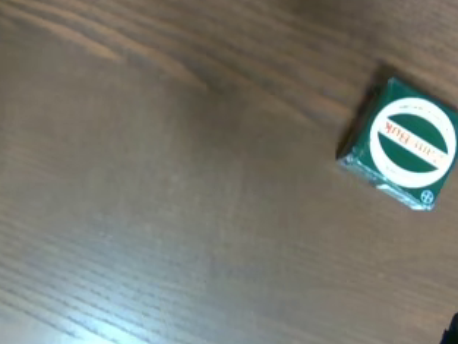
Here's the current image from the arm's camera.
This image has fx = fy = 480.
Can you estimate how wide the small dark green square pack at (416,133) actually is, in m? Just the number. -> 0.064
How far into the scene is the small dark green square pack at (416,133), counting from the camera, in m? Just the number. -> 0.299
